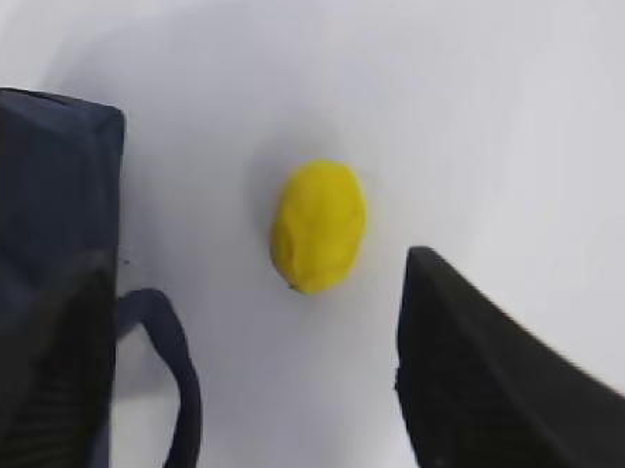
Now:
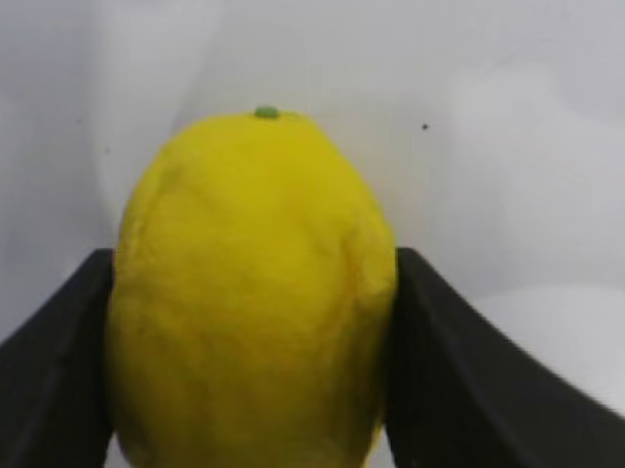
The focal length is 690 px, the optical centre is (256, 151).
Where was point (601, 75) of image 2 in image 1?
[494, 168]
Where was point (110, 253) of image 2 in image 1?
on the gripper
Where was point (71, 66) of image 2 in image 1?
[315, 143]
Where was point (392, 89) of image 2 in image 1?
[430, 165]
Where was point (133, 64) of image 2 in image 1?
[339, 145]
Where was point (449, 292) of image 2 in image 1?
on the gripper
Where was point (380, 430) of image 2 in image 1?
on the gripper
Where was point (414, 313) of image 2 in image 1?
on the gripper
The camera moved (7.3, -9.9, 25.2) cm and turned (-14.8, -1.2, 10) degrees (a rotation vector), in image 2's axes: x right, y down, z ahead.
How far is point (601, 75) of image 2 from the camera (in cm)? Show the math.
In image 1: (494, 168)
Lens distortion: small
Without the rotation = (494, 168) rotated by (14.8, 1.2, -10) degrees = (502, -58)
Shift in y = -58 - 75 = -133 px
Pixels from centre = -58 - 151 = -209 px
Depth = (focal length · move down - pixels from centre · move ahead) / shift = (690 · (-9.9) - (-209) · 25.2) / (-133) = (-6831 - (-5266.8)) / (-133) = -1564.2 / (-133) = 11.8 cm
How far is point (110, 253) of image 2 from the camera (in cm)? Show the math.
In image 1: it moves with the camera, so can't triangulate
Depth ≈ 11.4 cm
